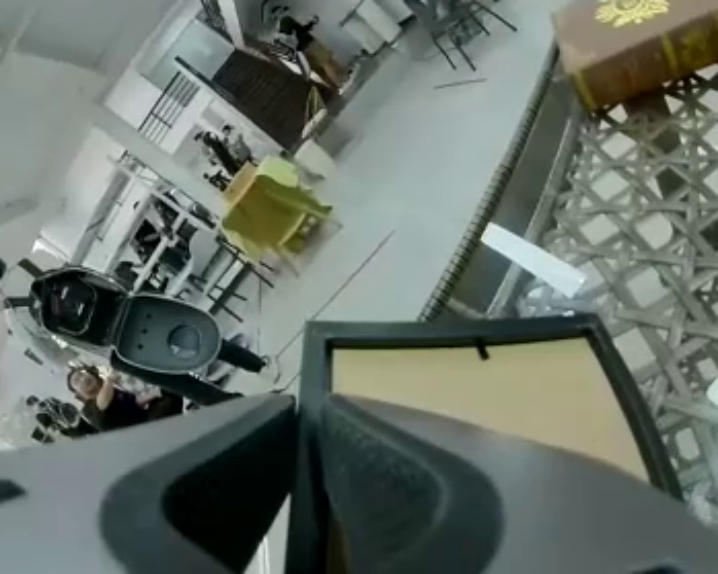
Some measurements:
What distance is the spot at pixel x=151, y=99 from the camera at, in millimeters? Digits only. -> 4871
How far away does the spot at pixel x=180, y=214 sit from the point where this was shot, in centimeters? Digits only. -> 272.5
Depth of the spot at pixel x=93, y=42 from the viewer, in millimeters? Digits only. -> 1726
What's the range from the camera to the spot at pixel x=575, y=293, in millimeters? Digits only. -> 189
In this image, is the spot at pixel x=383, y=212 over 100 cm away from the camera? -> Yes.
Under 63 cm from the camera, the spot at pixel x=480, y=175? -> No.
